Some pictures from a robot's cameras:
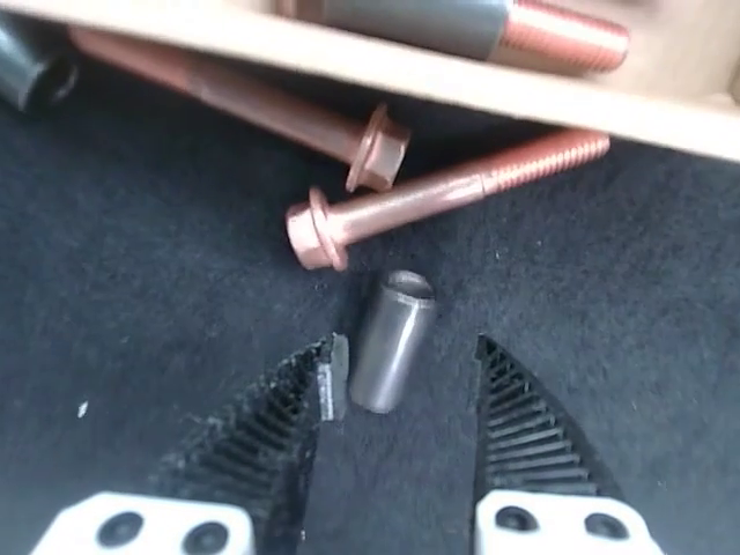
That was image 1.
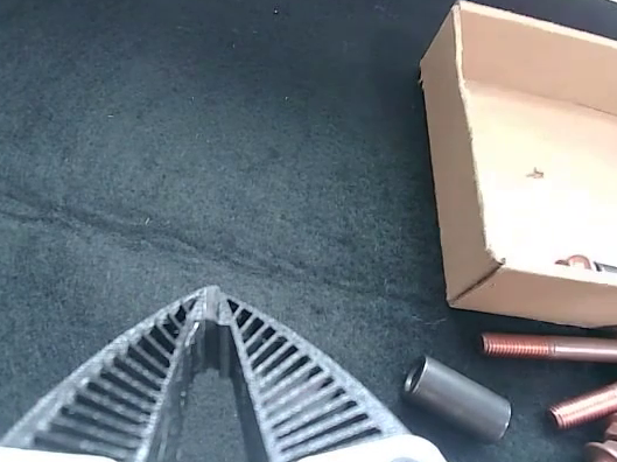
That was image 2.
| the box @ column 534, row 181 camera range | 252 mm |
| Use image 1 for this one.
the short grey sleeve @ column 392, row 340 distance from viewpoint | 144 mm |
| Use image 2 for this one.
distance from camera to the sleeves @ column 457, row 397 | 166 mm |
